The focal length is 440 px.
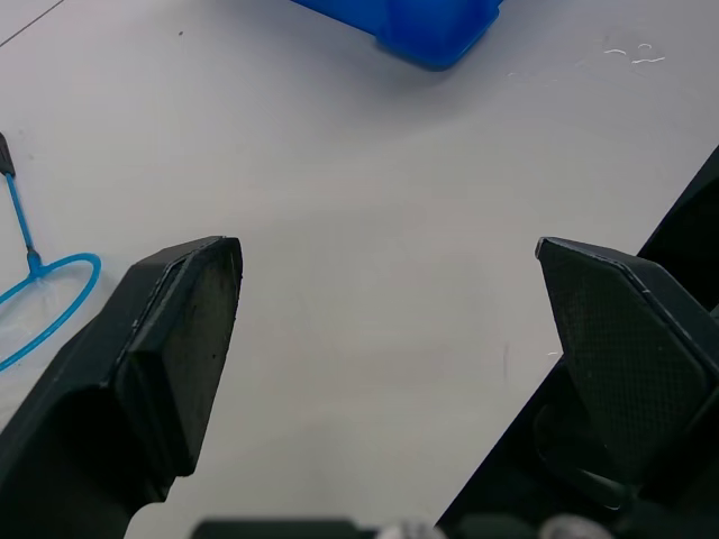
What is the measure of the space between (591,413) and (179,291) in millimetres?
72

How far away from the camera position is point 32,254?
0.229m

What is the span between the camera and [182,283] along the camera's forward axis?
0.223 ft

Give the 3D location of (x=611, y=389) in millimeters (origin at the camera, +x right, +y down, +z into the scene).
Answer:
(42, 20, 72)

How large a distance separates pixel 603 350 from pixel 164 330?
7.0 cm

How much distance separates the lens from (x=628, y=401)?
0.068 meters

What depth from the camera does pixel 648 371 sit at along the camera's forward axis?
0.064 meters

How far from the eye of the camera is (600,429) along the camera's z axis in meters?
0.074

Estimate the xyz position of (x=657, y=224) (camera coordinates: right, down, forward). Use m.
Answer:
(0.124, -0.018, 0.177)

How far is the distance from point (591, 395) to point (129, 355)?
2.95 inches

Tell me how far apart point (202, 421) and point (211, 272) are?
0.025 metres

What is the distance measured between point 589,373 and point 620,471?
1.6 cm

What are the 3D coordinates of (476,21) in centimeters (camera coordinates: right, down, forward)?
(6.5, -13.1, 23.1)

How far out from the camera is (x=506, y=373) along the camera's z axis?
0.153m

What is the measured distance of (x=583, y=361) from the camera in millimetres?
80

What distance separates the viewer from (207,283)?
0.244ft

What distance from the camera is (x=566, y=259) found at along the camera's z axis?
0.286ft

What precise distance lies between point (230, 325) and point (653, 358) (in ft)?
0.243
